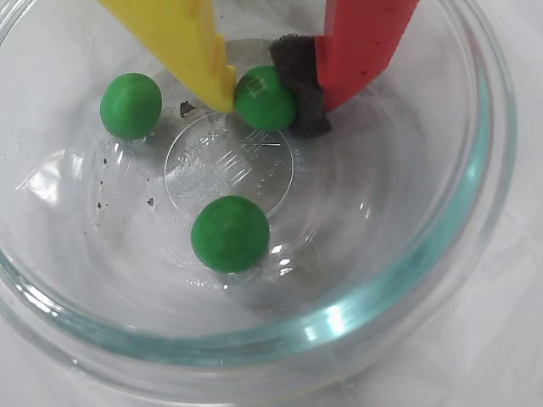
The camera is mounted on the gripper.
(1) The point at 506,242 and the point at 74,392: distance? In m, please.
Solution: Roughly 0.250 m.
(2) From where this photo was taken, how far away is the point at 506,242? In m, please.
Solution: Roughly 0.110 m.
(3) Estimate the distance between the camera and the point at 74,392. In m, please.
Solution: Roughly 0.112 m.
